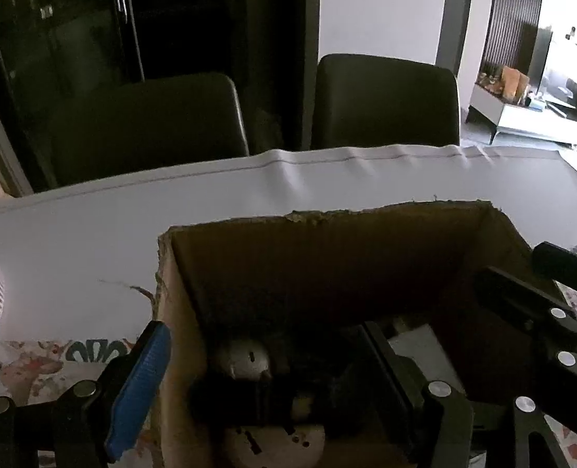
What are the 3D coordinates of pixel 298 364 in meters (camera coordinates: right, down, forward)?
(0.009, 0.102, 0.236)

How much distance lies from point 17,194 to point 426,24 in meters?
2.121

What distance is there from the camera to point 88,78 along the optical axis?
1.065 meters

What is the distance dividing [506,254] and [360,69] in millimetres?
581

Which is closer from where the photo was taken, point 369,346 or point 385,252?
point 369,346

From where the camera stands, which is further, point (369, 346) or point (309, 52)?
point (309, 52)

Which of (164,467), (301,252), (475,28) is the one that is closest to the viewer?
(164,467)

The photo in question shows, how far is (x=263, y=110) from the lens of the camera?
4.904 ft

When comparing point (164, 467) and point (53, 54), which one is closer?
point (164, 467)

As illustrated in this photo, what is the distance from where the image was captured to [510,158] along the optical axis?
22.08 inches

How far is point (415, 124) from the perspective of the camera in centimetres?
68.6

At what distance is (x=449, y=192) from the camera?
1.504 ft

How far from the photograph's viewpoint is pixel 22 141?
3.711 ft

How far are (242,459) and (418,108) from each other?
2.464ft

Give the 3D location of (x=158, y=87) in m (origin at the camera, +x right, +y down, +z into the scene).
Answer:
(-0.216, -0.254, 0.474)

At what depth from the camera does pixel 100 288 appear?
31.6cm

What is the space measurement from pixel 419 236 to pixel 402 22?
133.0cm

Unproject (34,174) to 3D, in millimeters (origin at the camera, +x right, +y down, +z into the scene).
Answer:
(-1327, -329, 1280)

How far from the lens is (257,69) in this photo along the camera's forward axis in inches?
52.75

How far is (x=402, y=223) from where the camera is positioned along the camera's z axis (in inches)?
7.84

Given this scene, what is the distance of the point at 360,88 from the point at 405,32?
817mm

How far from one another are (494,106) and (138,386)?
9.021ft

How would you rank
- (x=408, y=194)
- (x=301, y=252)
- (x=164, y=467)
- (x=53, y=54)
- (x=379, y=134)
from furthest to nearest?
(x=53, y=54) → (x=379, y=134) → (x=408, y=194) → (x=301, y=252) → (x=164, y=467)
